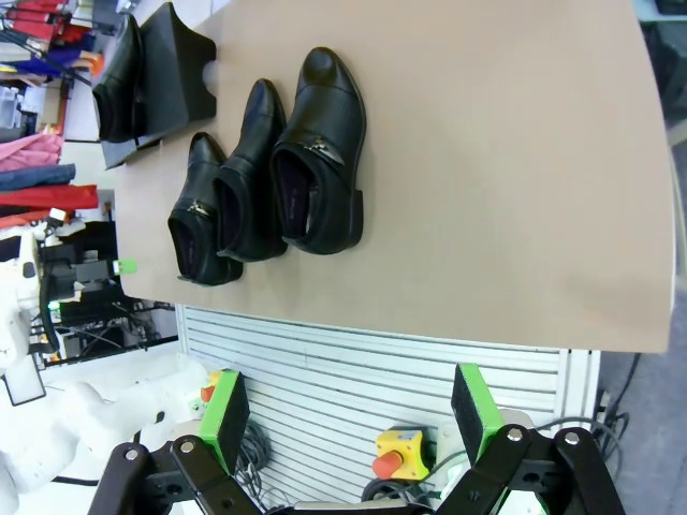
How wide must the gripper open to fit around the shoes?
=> Roughly 102 mm
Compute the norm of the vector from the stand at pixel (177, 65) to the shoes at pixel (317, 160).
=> Roughly 384 mm
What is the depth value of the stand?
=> Roughly 574 mm
